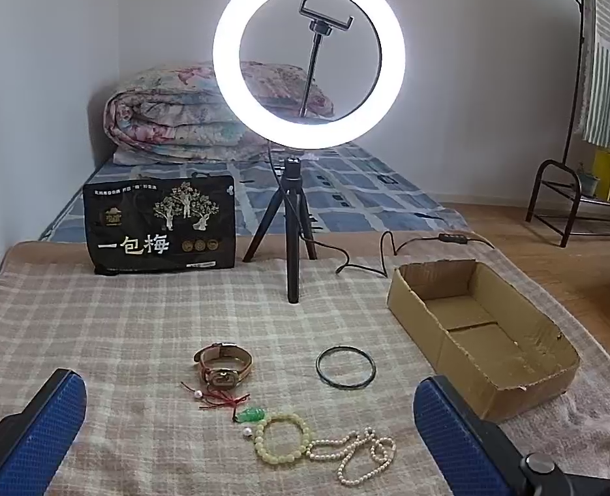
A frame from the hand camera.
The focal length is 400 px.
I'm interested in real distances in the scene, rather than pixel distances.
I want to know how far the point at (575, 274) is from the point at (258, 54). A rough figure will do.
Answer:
approx. 66 inches
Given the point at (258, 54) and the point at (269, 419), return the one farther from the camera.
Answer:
the point at (258, 54)
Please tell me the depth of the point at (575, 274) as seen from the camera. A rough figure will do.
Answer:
approx. 59 inches
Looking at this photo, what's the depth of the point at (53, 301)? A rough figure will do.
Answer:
approx. 19 inches
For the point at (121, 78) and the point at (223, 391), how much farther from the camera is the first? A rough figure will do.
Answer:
approx. 42 inches
